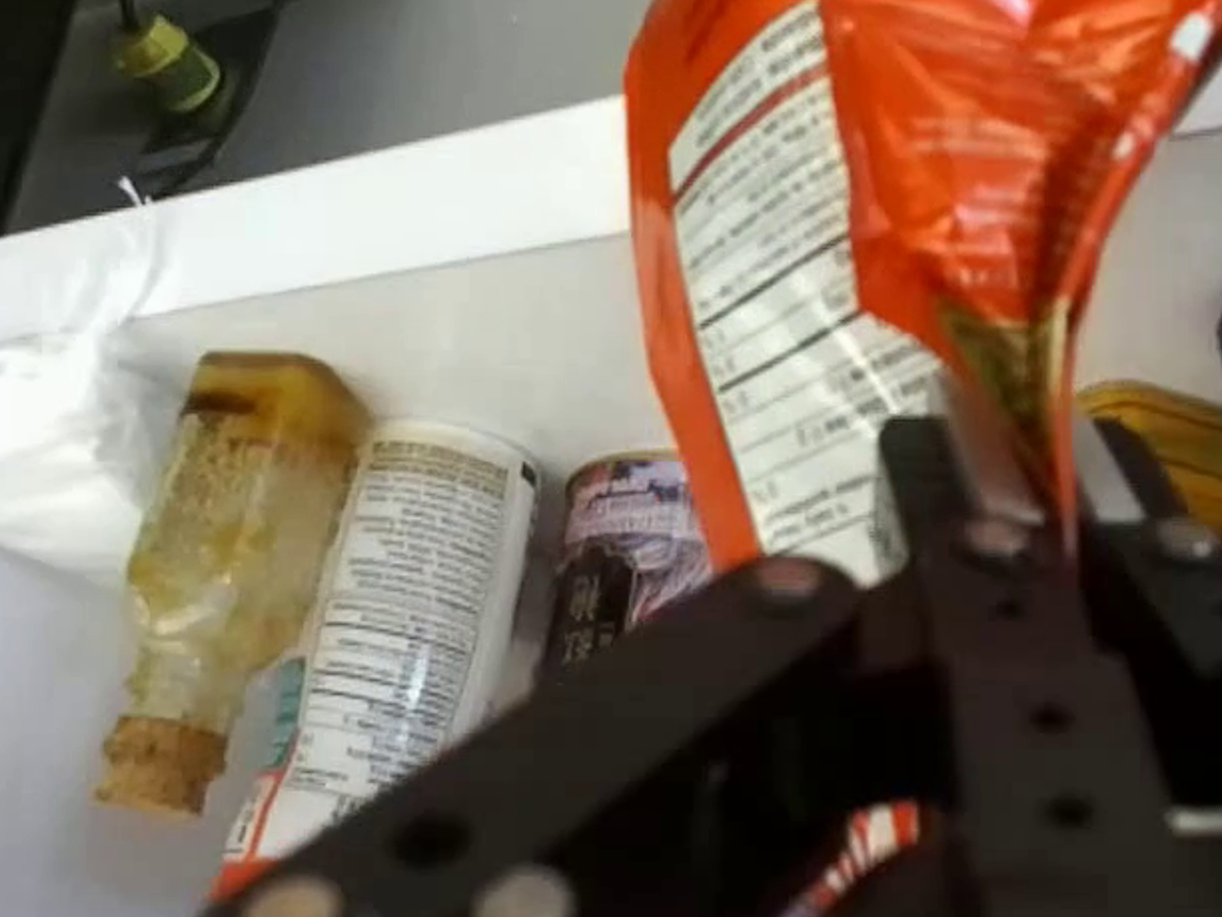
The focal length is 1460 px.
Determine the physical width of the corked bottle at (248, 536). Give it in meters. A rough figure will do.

I'd put it at 0.05 m.

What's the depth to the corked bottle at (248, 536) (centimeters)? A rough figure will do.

About 38 cm.

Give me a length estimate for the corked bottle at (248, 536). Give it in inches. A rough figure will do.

around 5 in

